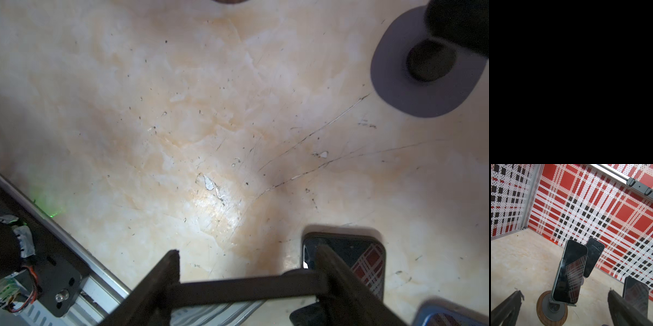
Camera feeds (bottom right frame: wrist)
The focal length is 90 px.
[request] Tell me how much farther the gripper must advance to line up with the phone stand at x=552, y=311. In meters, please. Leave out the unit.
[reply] 0.082
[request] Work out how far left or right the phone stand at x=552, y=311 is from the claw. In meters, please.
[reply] left 0.031
